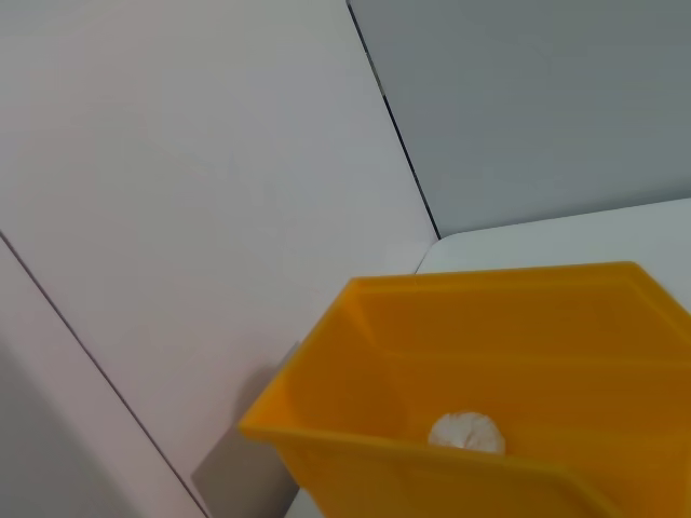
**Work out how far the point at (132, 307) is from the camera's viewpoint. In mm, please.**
399 mm

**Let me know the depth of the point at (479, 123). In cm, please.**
63.3 cm

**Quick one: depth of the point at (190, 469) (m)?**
0.424 m

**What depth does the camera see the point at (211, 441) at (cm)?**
43.9 cm

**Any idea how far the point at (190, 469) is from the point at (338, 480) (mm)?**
120 mm

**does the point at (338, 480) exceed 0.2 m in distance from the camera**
Yes

